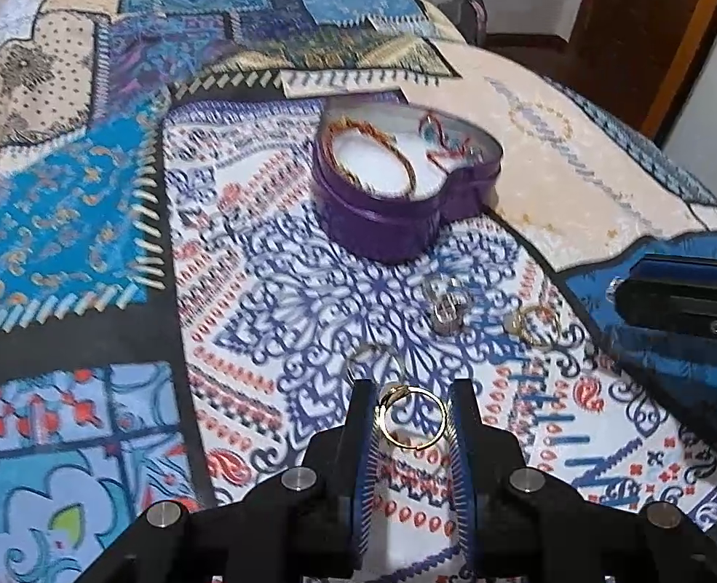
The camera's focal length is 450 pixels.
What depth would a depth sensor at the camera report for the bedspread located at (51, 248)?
19.8 cm
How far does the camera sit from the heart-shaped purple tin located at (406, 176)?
21.0 cm
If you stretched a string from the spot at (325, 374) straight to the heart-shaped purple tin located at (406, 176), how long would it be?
10.3 cm
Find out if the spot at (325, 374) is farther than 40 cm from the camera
no
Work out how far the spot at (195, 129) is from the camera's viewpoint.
24.6 cm
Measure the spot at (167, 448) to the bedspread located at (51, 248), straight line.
13.5 cm
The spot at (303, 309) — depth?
18.2 cm
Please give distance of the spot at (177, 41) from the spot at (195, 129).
35.3 cm
